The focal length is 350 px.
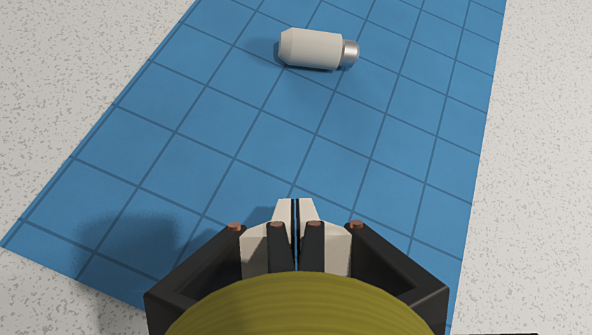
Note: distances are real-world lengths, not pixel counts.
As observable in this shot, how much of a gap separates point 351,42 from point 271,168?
104 millimetres

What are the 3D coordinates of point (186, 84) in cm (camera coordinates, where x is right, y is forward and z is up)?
(-7.1, 22.4, 5.4)

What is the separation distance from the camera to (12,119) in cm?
19.6

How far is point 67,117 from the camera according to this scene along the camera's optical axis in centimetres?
20.2

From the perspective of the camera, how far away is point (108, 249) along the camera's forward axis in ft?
0.58

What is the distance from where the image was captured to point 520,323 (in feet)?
0.66

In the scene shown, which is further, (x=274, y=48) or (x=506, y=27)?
(x=506, y=27)

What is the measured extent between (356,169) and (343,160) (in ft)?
0.03

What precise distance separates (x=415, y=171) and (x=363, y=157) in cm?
3.6

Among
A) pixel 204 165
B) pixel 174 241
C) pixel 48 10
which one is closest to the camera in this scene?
pixel 174 241

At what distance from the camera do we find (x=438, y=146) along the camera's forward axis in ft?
0.79

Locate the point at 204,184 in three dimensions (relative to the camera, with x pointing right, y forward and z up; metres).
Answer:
(-0.053, 0.199, -0.010)

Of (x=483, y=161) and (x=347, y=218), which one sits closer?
(x=347, y=218)

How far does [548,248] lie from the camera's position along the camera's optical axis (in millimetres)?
223

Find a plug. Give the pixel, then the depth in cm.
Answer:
(317,49), 22.7 cm

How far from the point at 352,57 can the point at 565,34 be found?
0.749 ft

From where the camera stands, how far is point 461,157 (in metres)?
0.24

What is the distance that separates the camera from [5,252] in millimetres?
169
